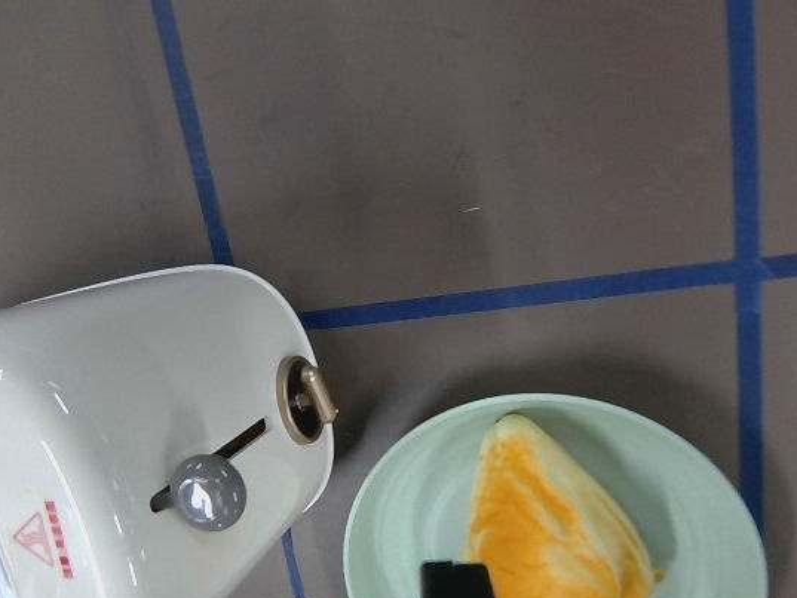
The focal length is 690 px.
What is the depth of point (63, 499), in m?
0.197
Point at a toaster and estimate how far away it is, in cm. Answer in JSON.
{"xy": [129, 431], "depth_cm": 20.7}
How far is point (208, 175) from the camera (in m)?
0.333
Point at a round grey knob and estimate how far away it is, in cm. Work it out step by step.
Location: (210, 496)
Opposite edges: (180, 463), (236, 520)
Apparent size = √((236 - 180)² + (520 - 463)²) = 80 px
Real size ≈ 2.4 cm
Depth = focal length · real size / apparent size = 690 · 2.4 / 80 = 20.7 cm
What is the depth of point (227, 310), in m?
0.285
